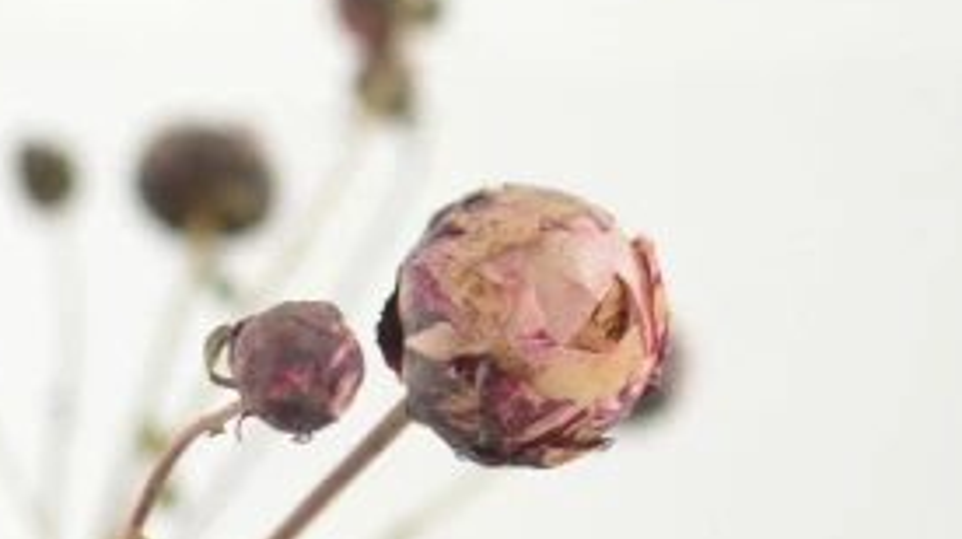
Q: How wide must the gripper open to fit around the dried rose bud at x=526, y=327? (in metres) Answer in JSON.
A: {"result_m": 0.039}
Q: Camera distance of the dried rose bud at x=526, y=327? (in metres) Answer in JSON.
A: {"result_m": 0.608}
